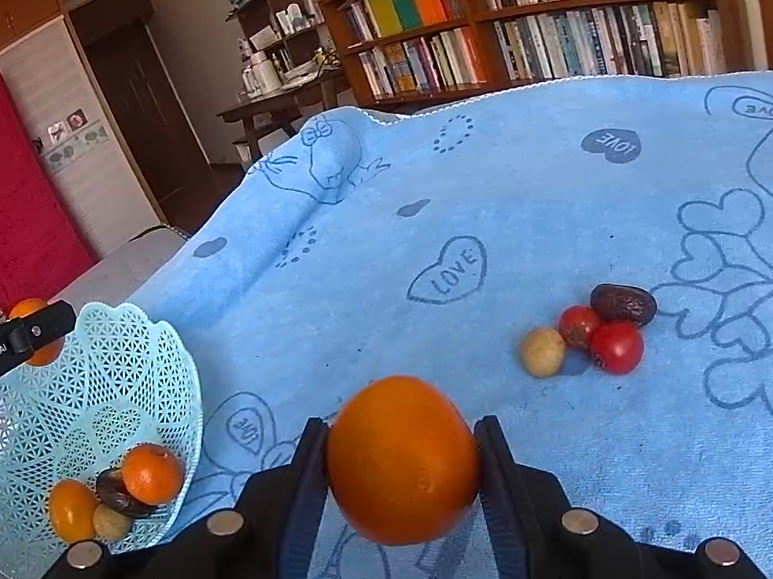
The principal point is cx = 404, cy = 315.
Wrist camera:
Q: Determine the 3D coordinates of the dark date in the camera frame, defined as x right, y down, z forward, and express them in meters.
A: (0.123, -0.001, 0.249)
